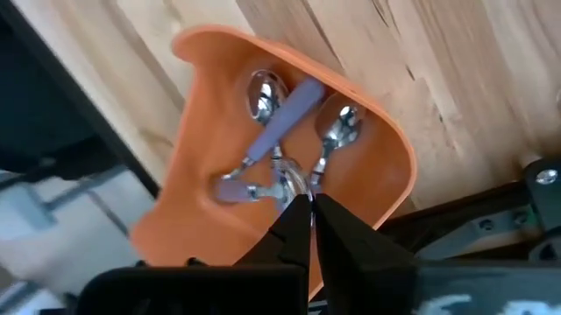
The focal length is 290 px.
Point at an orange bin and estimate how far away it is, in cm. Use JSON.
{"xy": [194, 227], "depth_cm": 26.2}
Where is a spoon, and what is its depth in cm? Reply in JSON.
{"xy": [342, 135], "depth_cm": 21.1}
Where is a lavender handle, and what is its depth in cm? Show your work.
Position in the image: (304, 97)
Edge pixels: (276, 111), (292, 127)
Size in the image = √((292 − 276)² + (127 − 111)²) = 23 px
Real size ≈ 1.7 cm
Depth = focal length × real size ÷ size in the image = 290 × 1.7 ÷ 23 = 21.4 cm
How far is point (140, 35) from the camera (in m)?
0.237
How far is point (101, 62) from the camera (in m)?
0.260
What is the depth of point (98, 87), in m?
0.274
